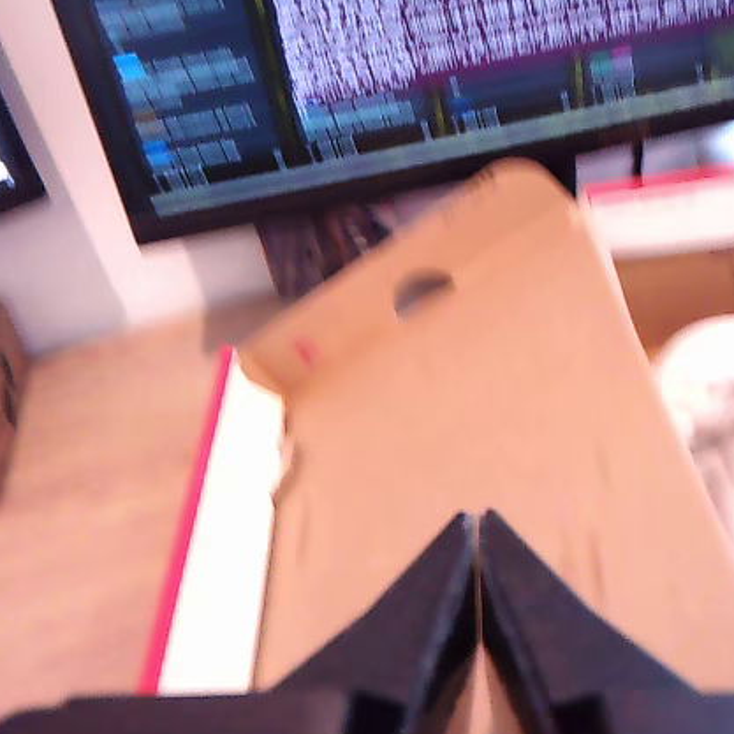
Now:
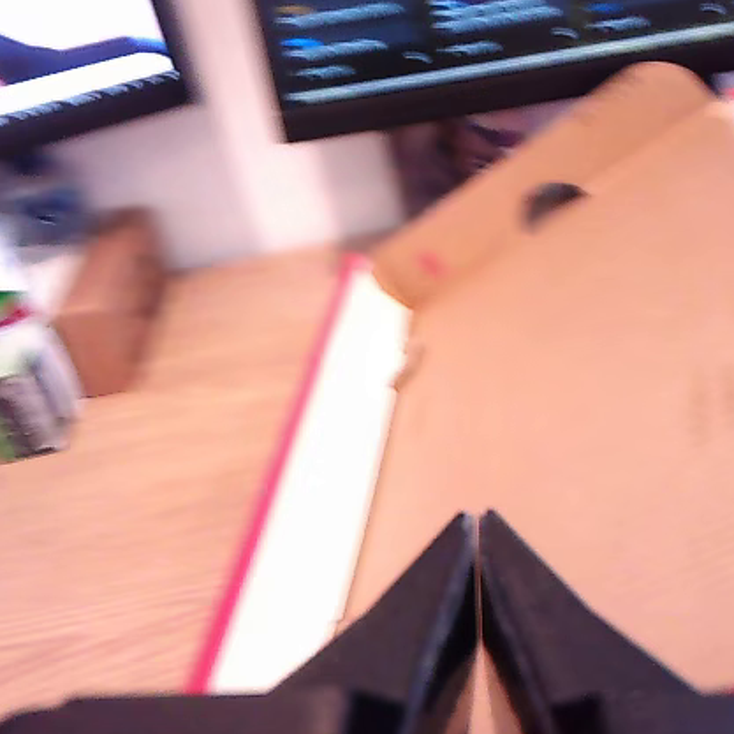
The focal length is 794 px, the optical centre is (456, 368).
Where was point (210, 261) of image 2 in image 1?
[70, 340]
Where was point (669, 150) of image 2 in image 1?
[526, 255]
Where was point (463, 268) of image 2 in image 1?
[337, 365]
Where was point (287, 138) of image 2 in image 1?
[141, 236]
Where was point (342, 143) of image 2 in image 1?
hidden
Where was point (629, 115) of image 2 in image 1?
[487, 214]
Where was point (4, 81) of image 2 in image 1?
out of view
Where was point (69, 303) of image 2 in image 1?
out of view
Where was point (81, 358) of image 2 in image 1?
out of view
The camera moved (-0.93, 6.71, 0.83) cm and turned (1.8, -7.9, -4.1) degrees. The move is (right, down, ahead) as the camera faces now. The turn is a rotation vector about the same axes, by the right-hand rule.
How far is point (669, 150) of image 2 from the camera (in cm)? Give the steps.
Match in image 1: (526, 255)
Lens distortion: small
Without the rotation = (526, 255) rotated by (-1.8, 7.9, 4.1) degrees = (645, 287)
Shift in y = 287 - 150 = 137 px
Pixels from centre = 287 - 368 = -81 px
Depth = (focal length * move down - pixels from centre * move ahead) / shift = (794 * 6.71 - (-81) * 0.83) / 137 = (5327.74 - (-67.23)) / 137 = 5394.97 / 137 = 39.4 cm
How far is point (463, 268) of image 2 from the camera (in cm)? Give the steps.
Match in image 1: (337, 365)
Lens distortion: small
Without the rotation = (337, 365) rotated by (-1.8, 7.9, 4.1) degrees = (447, 385)
Shift in y = 385 - 268 = 117 px
Pixels from centre = 385 - 368 = 17 px
Depth = (focal length * move down - pixels from centre * move ahead) / shift = (794 * 6.71 - 17 * 0.83) / 117 = (5327.74 - 14.11) / 117 = 5313.63 / 117 = 45.4 cm
